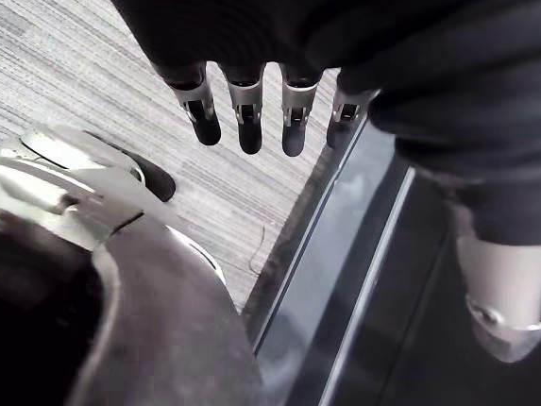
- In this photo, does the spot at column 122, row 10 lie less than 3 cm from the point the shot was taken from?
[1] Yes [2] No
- 2
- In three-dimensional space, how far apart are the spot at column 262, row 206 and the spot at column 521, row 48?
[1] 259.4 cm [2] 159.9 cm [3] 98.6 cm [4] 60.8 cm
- 4
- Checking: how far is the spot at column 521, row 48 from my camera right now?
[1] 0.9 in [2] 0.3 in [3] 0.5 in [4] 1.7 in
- 4
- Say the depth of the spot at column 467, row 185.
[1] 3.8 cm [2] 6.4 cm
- 2
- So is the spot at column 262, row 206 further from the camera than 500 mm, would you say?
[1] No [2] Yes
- 2
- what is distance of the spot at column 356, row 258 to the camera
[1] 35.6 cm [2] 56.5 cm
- 2
